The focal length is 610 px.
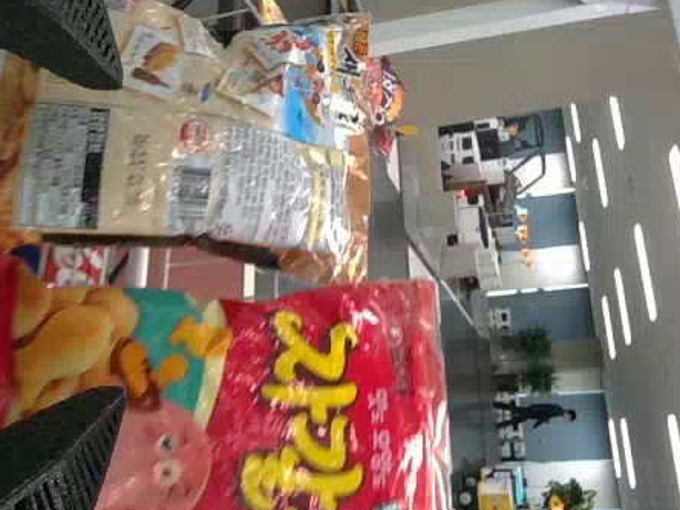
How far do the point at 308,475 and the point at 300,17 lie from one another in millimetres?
1213

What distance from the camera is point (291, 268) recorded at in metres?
0.34

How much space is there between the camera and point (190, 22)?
1.056 feet

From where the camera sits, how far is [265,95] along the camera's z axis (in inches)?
12.35

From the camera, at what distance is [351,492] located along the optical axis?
0.27 m

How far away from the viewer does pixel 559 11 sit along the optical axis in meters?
0.35

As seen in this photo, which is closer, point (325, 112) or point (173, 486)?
point (173, 486)

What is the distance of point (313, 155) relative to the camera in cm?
33.5

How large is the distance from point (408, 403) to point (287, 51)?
200mm

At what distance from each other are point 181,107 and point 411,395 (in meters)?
0.18

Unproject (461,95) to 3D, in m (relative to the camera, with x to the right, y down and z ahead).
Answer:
(0.443, -0.582, 2.165)

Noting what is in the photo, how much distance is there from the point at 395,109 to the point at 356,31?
1184 mm

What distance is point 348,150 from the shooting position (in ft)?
1.19

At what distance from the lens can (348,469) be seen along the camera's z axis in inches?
10.81

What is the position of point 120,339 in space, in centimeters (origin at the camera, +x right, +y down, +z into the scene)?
(-9.7, 3.7, 27.1)

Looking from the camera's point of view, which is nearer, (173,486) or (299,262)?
(173,486)

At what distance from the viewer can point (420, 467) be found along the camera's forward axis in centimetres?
29.4

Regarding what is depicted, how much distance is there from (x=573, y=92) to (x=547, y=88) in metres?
0.10

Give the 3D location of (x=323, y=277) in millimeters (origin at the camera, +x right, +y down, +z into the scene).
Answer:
(-9, 13, 349)

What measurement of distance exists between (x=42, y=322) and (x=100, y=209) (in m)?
0.06
